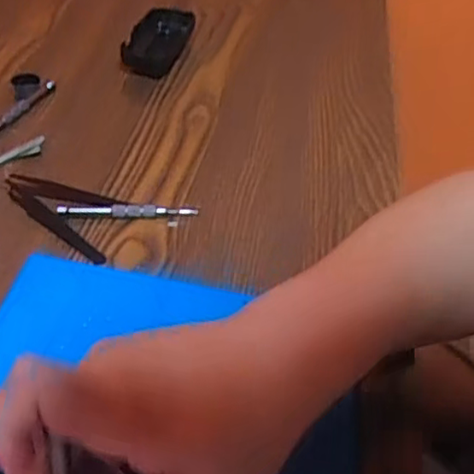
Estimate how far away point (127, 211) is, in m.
0.48
